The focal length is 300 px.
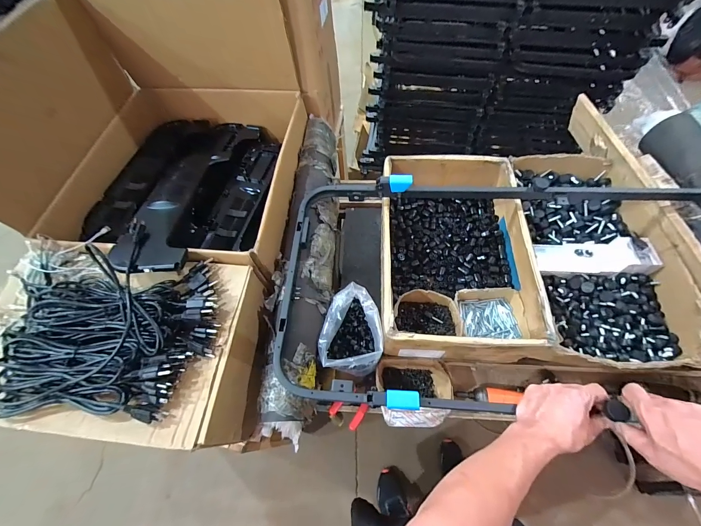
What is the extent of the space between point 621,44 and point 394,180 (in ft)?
4.443

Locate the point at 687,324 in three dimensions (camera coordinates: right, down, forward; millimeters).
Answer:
(746, 136, 662)

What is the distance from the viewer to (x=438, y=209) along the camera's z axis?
932 mm

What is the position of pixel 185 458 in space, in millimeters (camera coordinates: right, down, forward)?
(-704, 836, 1277)

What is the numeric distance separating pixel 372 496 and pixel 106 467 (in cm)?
116.4

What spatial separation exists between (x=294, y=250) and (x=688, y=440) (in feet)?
2.152

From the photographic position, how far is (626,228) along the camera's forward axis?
0.808m

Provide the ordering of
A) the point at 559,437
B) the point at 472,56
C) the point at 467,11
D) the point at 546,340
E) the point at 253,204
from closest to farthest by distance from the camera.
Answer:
the point at 559,437
the point at 546,340
the point at 253,204
the point at 467,11
the point at 472,56

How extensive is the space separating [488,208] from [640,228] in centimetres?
36.6

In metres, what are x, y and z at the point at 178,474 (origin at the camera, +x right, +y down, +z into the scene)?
(-0.728, 0.893, 1.265)

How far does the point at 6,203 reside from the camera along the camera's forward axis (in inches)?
24.05

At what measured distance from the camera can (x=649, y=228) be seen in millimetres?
758

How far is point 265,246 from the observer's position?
0.670 meters

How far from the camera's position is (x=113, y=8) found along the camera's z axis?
2.400ft

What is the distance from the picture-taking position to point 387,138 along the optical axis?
5.937ft

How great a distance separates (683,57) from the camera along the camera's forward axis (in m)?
0.940

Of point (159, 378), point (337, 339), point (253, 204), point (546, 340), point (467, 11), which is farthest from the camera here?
point (467, 11)

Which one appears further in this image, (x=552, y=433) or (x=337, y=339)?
(x=337, y=339)

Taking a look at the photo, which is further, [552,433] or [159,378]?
[159,378]

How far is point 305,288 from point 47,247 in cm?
56.8

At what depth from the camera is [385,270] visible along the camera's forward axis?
0.686 meters

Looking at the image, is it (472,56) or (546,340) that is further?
(472,56)

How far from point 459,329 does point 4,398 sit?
90.5 centimetres
